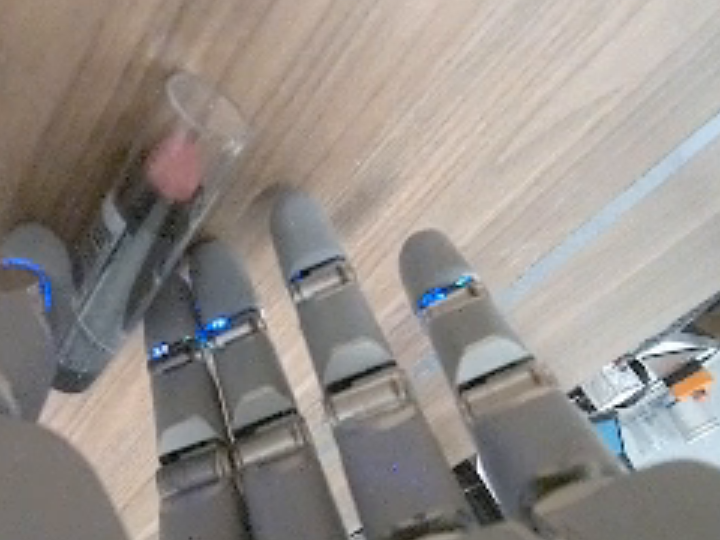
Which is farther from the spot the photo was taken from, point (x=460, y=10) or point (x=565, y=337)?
point (x=565, y=337)
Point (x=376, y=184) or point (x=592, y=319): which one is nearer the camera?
point (x=376, y=184)
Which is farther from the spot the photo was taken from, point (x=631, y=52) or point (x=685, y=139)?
point (x=685, y=139)
